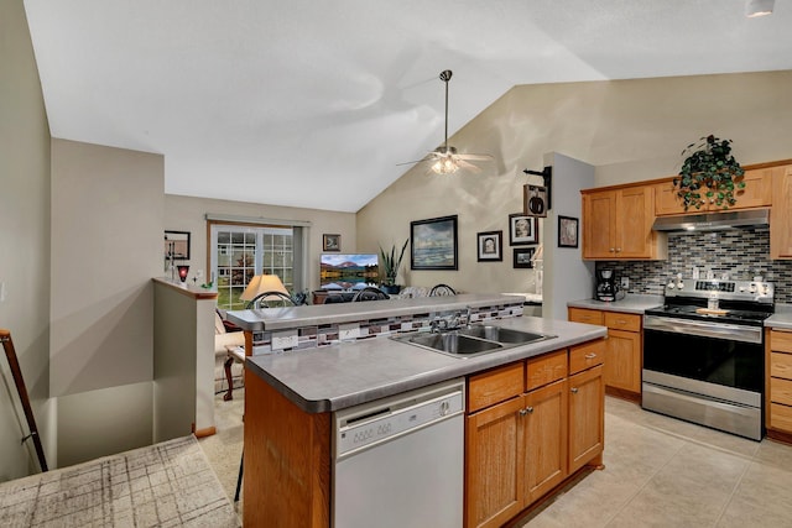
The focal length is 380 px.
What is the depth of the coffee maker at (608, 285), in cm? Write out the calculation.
Opposite edges: (606, 268), (606, 301)
Physical size ≈ 36.4 cm
Size in pixels = 301 - 268 = 33 px
Distance from the camera = focal length · physical size / size in pixels = 380 · 36.4 / 33 = 419.2 cm
